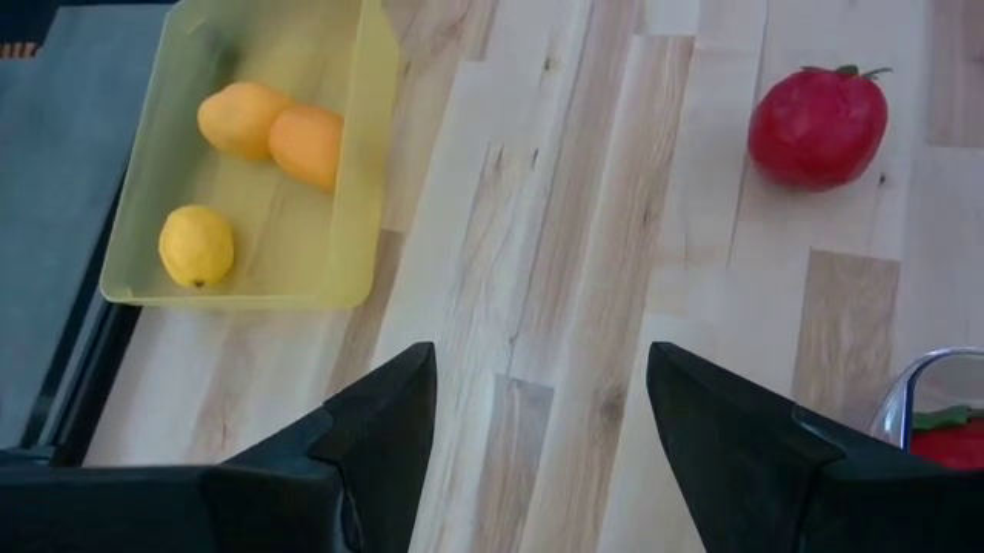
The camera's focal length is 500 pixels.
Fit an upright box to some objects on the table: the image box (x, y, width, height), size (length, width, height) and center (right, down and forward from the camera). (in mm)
1. red tomato: [749, 66, 141, 126]; [61, 55, 64]; [178, -74, 279] mm

